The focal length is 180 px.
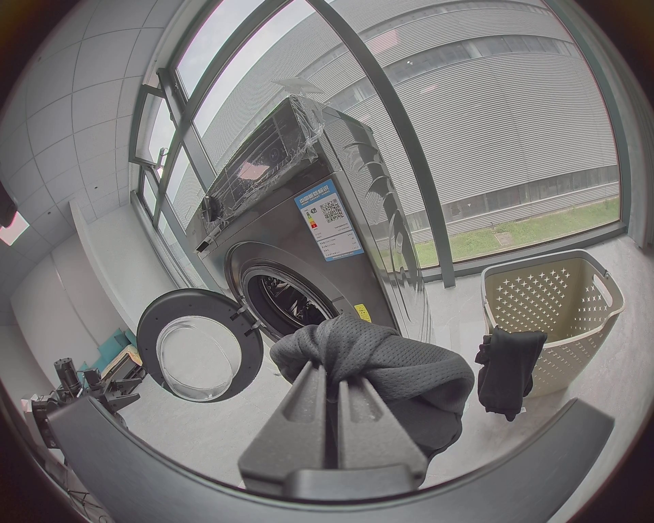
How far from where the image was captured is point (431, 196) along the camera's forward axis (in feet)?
2.25

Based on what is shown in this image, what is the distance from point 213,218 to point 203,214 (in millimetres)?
42

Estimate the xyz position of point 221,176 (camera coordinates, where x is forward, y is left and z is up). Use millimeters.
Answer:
(299, 210, 168)

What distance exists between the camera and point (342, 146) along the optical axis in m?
0.23

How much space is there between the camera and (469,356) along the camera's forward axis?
499mm

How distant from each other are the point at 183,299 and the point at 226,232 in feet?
0.96

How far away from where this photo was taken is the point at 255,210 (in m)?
0.29

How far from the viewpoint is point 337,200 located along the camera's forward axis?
0.732ft

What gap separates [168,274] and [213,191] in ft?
12.50

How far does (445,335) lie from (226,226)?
875 millimetres

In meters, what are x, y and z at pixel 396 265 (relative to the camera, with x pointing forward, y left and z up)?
(0.324, -0.133, -0.008)

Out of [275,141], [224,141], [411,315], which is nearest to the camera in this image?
[275,141]

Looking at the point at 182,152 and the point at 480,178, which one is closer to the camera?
the point at 480,178

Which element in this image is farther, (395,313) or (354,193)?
(395,313)

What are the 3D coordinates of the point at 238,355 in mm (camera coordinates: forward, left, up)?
(536, 311, -334)

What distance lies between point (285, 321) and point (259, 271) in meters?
0.28

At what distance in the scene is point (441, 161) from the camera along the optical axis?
66.9cm

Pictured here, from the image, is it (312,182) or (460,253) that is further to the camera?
(460,253)

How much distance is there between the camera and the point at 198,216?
1.352 ft

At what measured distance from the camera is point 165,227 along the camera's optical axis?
249.8 centimetres

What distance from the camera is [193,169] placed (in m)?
1.25

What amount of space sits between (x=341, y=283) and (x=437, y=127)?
84.8 cm

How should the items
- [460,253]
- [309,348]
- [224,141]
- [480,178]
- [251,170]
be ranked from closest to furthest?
1. [309,348]
2. [251,170]
3. [480,178]
4. [460,253]
5. [224,141]
